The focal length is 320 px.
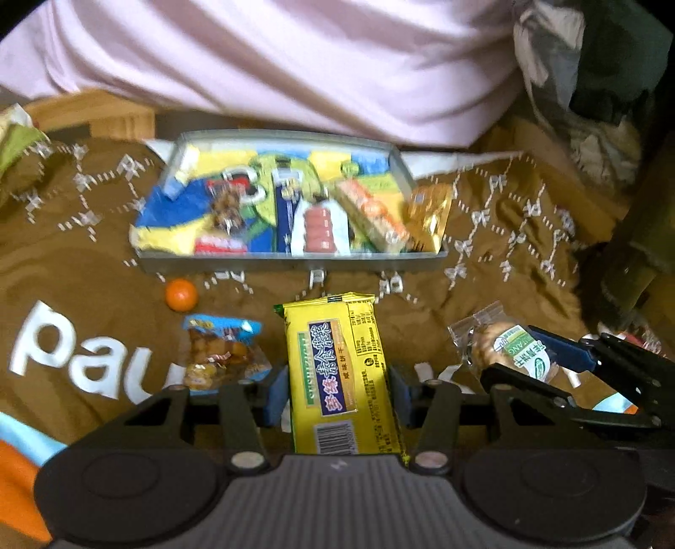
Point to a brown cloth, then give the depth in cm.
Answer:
[85, 236], 24.4 cm

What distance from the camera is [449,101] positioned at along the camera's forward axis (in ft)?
1.602

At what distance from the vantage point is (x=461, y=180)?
472 millimetres

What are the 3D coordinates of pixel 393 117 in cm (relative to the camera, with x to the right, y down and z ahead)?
(9.3, -30.2, 47.3)

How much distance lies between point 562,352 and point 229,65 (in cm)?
50.8

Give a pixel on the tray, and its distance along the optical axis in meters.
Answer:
[290, 259], 0.313 meters

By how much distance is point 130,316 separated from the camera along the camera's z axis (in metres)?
0.233

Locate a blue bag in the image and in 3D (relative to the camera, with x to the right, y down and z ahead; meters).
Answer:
[222,354], at (-0.098, 0.051, 0.244)

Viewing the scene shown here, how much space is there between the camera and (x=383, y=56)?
42.6 cm

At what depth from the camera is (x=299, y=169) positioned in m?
0.442

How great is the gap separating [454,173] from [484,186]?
0.056m

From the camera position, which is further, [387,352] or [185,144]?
[185,144]

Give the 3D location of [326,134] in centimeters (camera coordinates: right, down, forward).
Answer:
(-2.2, -26.1, 46.9)

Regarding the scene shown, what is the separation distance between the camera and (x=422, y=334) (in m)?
0.312

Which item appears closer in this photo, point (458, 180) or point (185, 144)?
point (185, 144)

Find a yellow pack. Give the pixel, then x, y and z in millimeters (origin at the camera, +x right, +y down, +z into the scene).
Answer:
(341, 375), at (1, 38, 141)

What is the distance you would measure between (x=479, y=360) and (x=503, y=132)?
24.32 inches

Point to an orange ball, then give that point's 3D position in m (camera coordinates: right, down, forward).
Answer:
(181, 294), at (-0.149, 0.002, 0.268)

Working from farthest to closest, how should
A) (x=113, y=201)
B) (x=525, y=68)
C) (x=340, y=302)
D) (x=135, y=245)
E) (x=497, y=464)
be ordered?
(x=525, y=68) > (x=113, y=201) > (x=135, y=245) > (x=340, y=302) > (x=497, y=464)

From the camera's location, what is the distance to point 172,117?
1.282ft

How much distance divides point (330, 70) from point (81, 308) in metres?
0.461

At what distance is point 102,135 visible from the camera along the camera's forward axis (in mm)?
344
